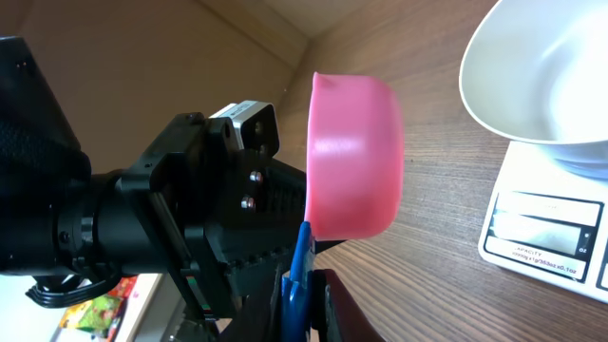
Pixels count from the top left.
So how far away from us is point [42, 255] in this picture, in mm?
Looks like 151 millimetres.
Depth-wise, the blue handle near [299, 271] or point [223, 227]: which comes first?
The blue handle near [299, 271] is in front.
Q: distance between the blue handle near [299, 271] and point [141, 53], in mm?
Close to 836 millimetres.
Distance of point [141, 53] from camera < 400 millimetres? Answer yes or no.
no
